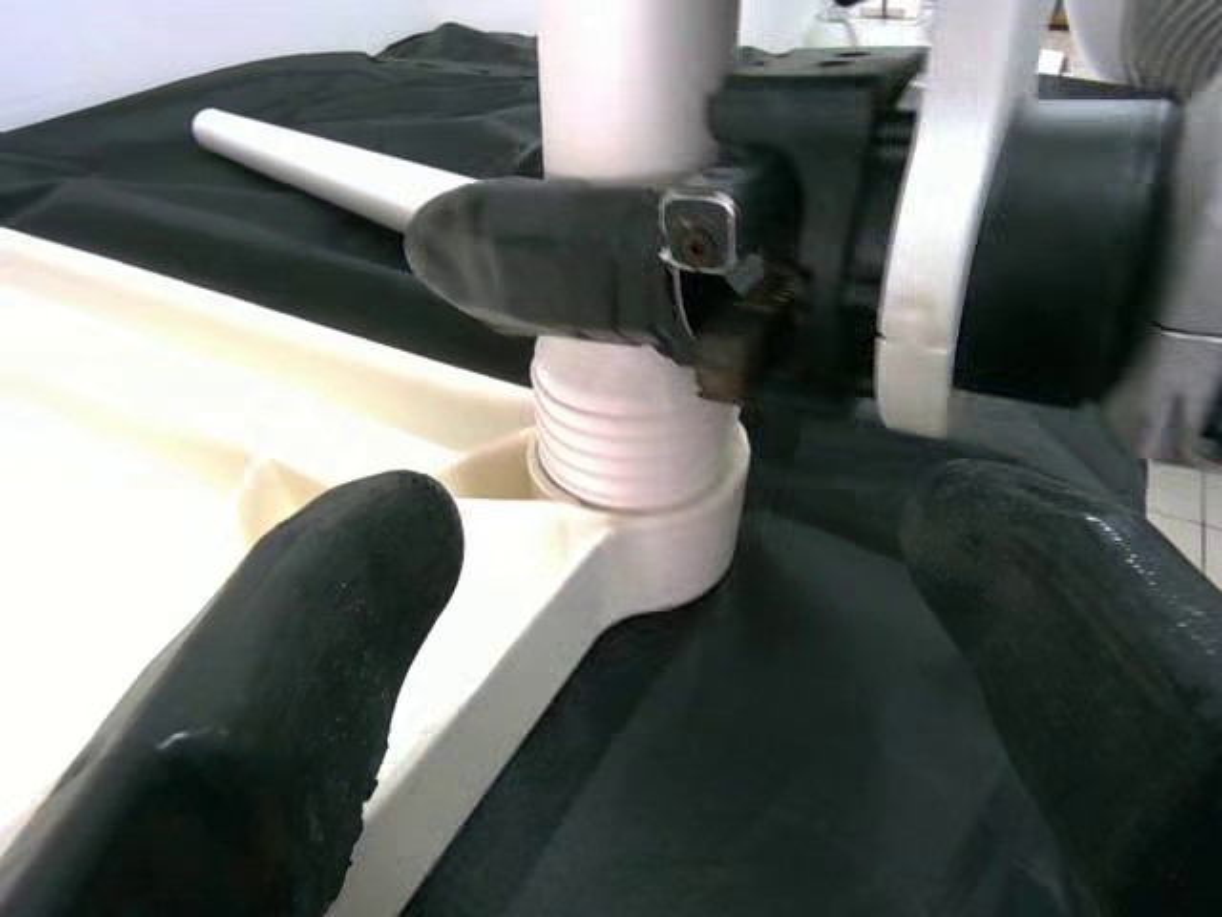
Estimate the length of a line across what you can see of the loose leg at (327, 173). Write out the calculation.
Actual size ≈ 3.0 cm
Opposite edges: (321, 200), (336, 143)
Size in the image = √((336 − 321)² + (200 − 143)²) = 59 px
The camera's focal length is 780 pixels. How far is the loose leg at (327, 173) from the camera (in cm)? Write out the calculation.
Distance from the camera = focal length × actual size ÷ size in the image = 780 × 3.0 ÷ 59 = 39.7 cm
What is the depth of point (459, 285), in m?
0.145
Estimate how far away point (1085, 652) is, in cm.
6.7
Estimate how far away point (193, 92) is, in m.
0.500
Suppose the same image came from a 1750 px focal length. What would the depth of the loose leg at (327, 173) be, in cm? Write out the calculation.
Distance from the camera = focal length × actual size ÷ size in the image = 1750 × 3.0 ÷ 59 = 89.0 cm
